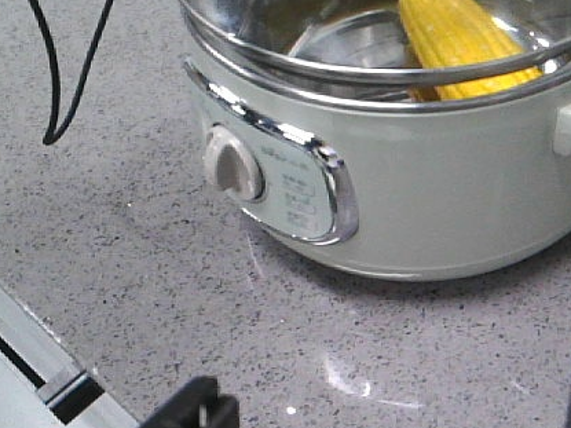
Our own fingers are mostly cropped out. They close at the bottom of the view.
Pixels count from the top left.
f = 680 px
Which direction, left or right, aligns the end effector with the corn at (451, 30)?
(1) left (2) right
(2)
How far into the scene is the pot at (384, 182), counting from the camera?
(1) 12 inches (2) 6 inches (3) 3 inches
(1)
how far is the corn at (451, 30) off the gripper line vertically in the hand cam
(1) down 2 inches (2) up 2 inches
(2)
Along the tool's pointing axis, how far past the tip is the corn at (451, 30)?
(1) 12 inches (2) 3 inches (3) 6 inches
(1)
